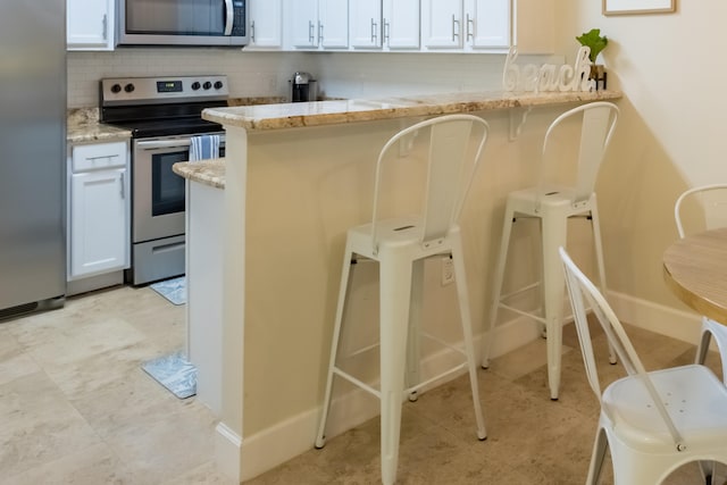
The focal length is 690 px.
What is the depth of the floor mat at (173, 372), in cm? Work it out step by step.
Edges: (154, 358), (196, 395)
Physical span: about 23.0 cm
Span in the image = sqrt((196 - 154)^2 + (395 - 358)^2) = 56 px
Depth = focal length * physical span / span in the image = 690 * 23.0 / 56 = 283.4 cm
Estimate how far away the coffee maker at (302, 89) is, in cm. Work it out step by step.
Edges: (304, 72), (304, 102)
Physical span: about 22.0 cm
Span in the image = 102 - 72 = 30 px
Depth = focal length * physical span / span in the image = 690 * 22.0 / 30 = 506.0 cm
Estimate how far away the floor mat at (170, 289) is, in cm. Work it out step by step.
Edges: (149, 287), (186, 287)
Physical span: about 21.3 cm
Span in the image = 186 - 149 = 37 px
Depth = focal length * physical span / span in the image = 690 * 21.3 / 37 = 397.2 cm
